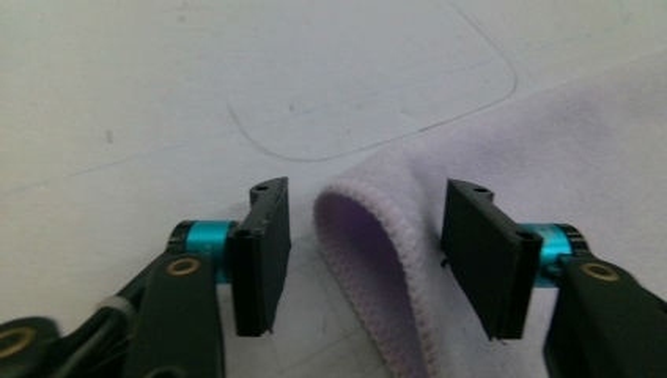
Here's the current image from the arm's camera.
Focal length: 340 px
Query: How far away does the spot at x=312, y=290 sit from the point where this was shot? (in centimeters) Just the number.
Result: 10.2
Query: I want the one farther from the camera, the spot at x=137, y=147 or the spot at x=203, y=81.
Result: spot at x=203, y=81
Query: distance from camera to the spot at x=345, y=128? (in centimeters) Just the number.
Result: 13.7
